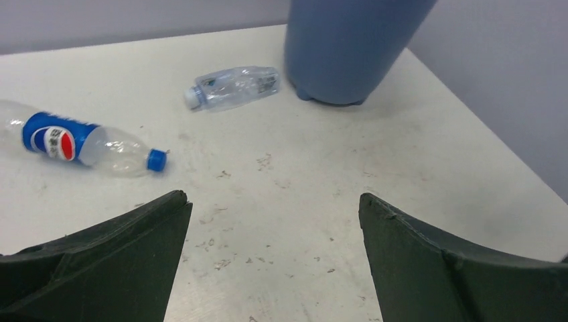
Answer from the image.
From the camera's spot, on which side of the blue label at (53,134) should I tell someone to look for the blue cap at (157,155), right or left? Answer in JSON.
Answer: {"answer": "right"}
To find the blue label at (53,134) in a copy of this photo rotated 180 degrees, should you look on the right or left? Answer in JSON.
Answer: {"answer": "right"}
